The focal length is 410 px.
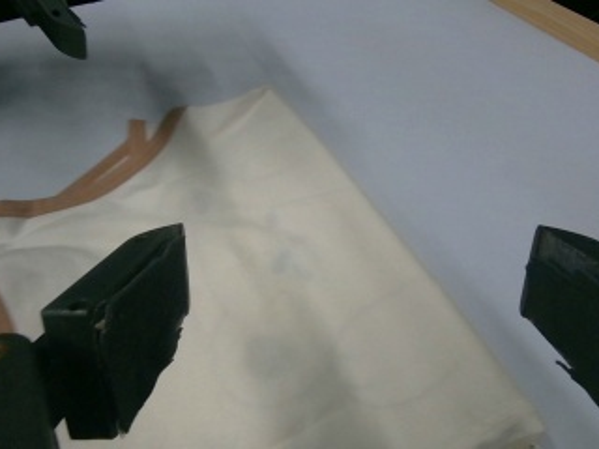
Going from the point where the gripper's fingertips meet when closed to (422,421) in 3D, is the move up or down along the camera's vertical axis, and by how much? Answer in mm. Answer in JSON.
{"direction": "down", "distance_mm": 76}

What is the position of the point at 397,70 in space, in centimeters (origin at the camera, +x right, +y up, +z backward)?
(8.4, 13.2, -34.3)

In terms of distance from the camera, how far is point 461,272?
21.7cm

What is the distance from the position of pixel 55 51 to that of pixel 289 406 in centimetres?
39.7

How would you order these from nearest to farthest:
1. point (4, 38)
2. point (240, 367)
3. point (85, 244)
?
point (240, 367), point (85, 244), point (4, 38)

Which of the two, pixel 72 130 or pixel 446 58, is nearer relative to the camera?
pixel 72 130

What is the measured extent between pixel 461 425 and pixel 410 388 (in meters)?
0.03

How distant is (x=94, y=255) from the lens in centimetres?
23.7

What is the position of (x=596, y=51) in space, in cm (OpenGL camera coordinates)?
(28.8, 16.8, -38.2)

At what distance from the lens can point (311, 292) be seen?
214mm

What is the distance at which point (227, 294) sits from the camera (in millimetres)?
217

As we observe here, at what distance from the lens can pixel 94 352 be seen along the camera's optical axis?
0.207ft

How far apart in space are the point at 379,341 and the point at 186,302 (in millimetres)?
128

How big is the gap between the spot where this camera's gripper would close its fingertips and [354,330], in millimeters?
99

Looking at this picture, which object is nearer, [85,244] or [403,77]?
[85,244]

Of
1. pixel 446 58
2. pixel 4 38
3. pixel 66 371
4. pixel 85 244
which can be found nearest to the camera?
pixel 66 371

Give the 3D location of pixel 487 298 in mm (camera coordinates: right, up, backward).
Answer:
(97, -38, -206)

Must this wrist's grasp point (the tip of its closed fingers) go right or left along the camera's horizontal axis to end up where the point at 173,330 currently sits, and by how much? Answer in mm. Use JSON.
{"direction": "left", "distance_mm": 39}

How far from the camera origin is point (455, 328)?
196 millimetres

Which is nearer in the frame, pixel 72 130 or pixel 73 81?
pixel 72 130

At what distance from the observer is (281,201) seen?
0.837ft

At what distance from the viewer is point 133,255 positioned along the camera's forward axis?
80mm

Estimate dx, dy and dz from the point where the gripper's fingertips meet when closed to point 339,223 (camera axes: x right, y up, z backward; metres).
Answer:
(0.011, 0.009, -0.130)

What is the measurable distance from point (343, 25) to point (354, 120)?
0.498 ft

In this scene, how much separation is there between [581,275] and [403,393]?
12.4 centimetres

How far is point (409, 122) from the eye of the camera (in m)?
0.30

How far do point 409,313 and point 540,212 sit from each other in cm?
11.0
